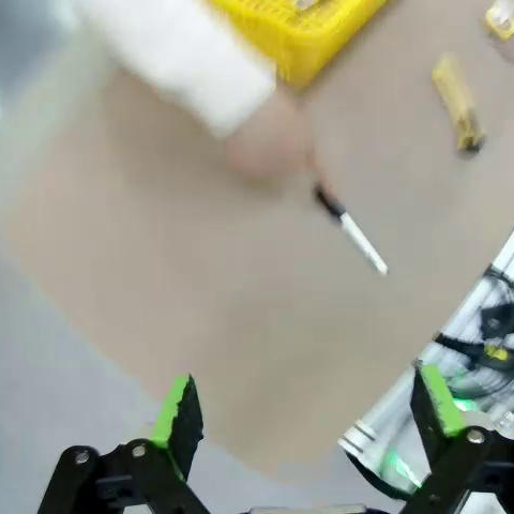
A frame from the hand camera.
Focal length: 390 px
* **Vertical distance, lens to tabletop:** 47.1 cm
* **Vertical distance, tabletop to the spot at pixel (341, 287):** 0.0 cm
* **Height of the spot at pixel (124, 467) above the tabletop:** 38.2 cm
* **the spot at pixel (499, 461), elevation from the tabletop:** 38.8 cm
